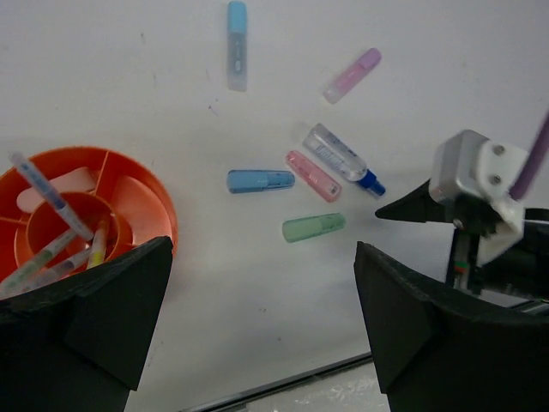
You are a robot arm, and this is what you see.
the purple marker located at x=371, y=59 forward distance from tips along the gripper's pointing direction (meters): 0.396
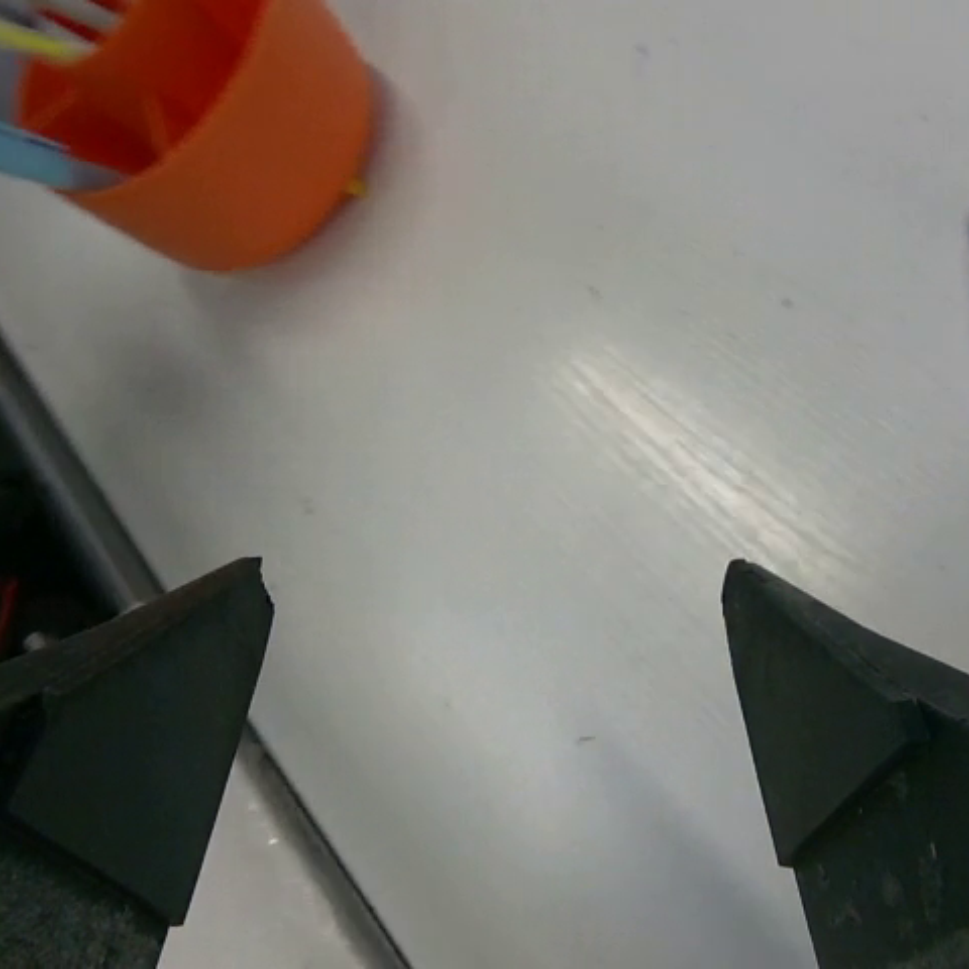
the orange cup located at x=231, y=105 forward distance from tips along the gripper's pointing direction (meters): 0.229
